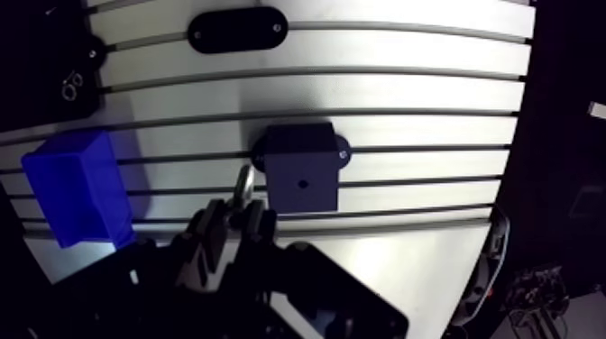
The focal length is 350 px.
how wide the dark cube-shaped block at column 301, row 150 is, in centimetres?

Approximately 7.3 centimetres.

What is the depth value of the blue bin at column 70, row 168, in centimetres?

Somewhere near 40.5 centimetres.

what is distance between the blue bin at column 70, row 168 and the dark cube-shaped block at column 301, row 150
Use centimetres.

Close to 32.8 centimetres.

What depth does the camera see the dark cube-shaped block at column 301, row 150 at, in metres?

It's 0.340 metres away.

